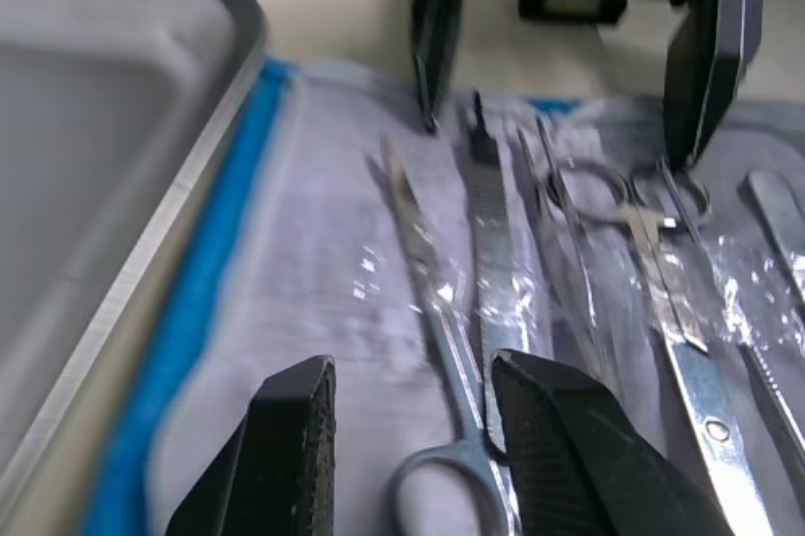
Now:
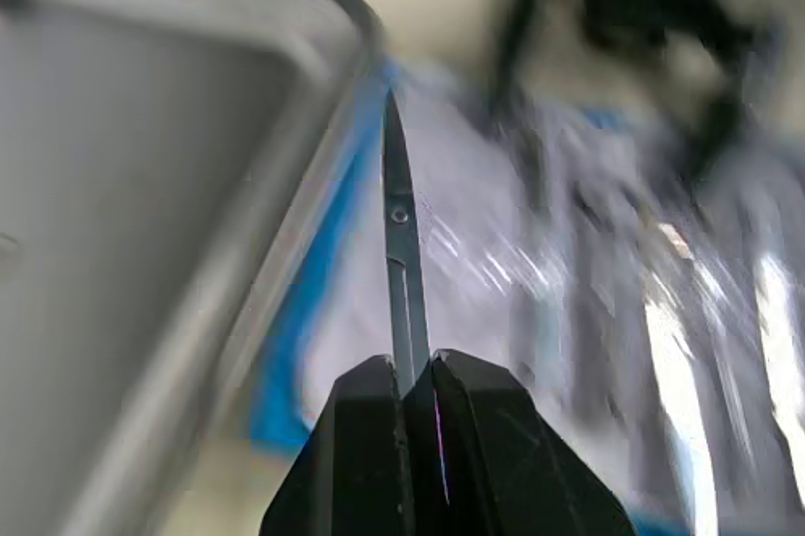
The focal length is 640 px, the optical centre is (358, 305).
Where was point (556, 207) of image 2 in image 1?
[510, 209]
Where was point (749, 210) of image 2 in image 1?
[752, 193]
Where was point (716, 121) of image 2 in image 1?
[696, 86]
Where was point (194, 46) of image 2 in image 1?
[38, 61]
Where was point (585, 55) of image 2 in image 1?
[521, 39]
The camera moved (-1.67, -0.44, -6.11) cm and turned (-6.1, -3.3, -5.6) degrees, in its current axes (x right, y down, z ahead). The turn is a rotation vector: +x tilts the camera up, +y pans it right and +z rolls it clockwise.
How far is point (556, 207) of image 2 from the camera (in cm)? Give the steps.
In image 1: (510, 209)
Lens distortion: small
Corrected for the turn = (510, 209) rotated by (6.1, 3.3, 5.6) degrees = (566, 154)
Parallax in y = 154 - 207 = -53 px
Pixels from centre = 154 - 305 = -151 px
Depth = (focal length * move down - pixels from centre * move ahead) / parallax = (640 * (-0.44) - (-151) * (-6.11)) / (-53) = (-281.6 - 922.61) / (-53) = -1204.21 / (-53) = 22.7 cm
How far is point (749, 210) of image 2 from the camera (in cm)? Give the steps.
In image 1: (752, 193)
Lens distortion: small
Corrected for the turn = (752, 193) rotated by (6.1, 3.3, 5.6) degrees = (828, 159)
Parallax in x = 828 - 749 = 79 px
Pixels from centre = 828 - 358 = 470 px
Depth = (focal length * move right - pixels from centre * move ahead) / parallax = (640 * (-1.67) - 470 * (-6.11)) / 79 = (-1068.8 - (-2871.7)) / 79 = 1802.9 / 79 = 22.8 cm
